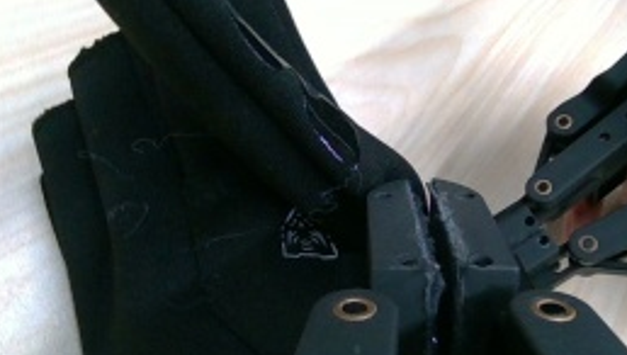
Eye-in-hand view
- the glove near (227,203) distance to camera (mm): 162
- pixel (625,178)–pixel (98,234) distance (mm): 158
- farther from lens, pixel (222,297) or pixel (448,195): pixel (222,297)
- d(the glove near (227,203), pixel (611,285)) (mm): 165
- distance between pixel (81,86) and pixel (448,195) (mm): 123
